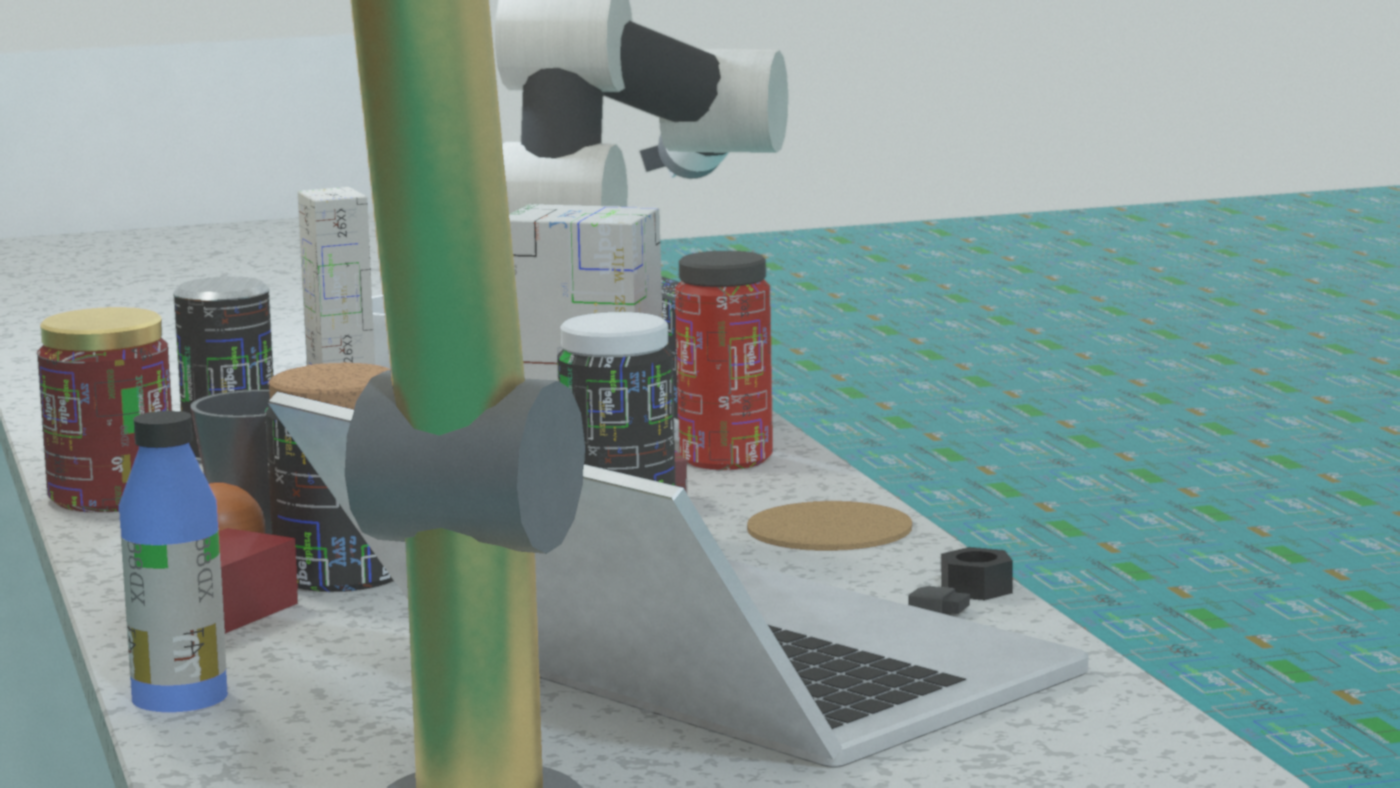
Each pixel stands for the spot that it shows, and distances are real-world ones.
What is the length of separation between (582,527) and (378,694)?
217 millimetres

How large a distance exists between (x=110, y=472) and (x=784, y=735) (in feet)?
2.15

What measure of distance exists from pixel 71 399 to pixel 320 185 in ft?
3.77

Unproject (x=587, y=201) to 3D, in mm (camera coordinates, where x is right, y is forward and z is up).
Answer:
(-85, 2345, 145)

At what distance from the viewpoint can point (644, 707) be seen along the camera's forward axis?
162.1cm

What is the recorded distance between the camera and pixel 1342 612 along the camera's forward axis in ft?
12.97

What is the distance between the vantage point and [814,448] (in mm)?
2164

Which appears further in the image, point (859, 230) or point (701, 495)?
point (859, 230)

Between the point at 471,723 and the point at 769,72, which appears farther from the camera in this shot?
the point at 769,72

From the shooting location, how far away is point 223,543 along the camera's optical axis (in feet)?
5.94

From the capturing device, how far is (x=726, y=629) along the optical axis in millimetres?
1489

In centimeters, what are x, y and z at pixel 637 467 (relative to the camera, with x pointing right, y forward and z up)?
(-3.8, 188.4, -4.5)

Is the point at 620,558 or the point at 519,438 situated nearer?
the point at 519,438

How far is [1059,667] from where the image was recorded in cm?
164.7

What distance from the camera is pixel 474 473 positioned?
4.362ft

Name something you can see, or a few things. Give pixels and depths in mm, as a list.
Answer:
- laptop (706,639): 1512 mm

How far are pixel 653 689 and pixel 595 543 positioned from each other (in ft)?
0.41

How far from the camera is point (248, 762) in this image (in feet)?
5.12
